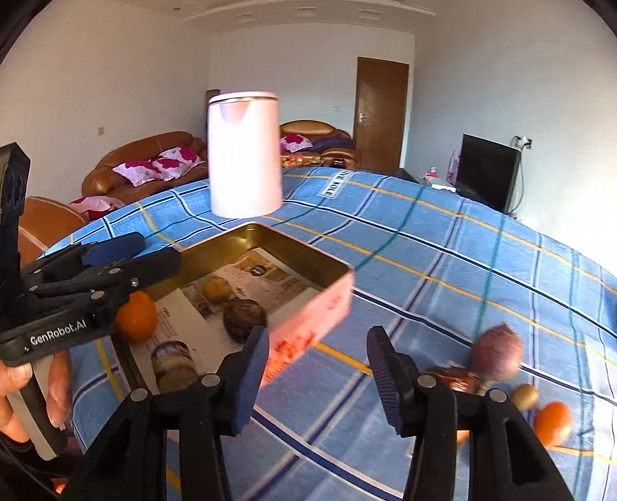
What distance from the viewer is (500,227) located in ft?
1.041

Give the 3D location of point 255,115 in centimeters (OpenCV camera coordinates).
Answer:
(-8.4, -21.1, 34.8)

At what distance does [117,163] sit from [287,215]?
2445 mm

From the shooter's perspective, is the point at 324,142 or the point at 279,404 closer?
the point at 279,404

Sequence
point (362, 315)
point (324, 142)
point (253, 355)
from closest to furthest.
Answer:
1. point (253, 355)
2. point (362, 315)
3. point (324, 142)

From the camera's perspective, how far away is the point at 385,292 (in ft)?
0.837

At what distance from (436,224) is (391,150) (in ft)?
13.956

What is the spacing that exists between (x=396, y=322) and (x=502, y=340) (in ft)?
0.333

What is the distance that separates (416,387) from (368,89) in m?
4.532

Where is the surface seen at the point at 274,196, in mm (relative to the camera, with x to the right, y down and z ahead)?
(-61, -97, 438)

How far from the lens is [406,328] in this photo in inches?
8.27

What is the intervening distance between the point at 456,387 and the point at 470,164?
201.1cm

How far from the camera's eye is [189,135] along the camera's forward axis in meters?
3.049

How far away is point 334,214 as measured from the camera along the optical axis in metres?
0.422

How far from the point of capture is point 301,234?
0.364m

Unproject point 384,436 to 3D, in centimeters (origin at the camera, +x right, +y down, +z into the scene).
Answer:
(4.9, 12.0, 12.5)

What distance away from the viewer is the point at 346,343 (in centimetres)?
19.9

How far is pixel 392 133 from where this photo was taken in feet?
12.713

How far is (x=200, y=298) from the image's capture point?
239 millimetres

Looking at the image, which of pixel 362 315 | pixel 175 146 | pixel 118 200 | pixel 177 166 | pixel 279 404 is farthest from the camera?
pixel 175 146

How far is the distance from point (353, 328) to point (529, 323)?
0.219 m

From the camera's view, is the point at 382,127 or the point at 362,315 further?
the point at 382,127

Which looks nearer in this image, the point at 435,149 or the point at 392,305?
the point at 392,305
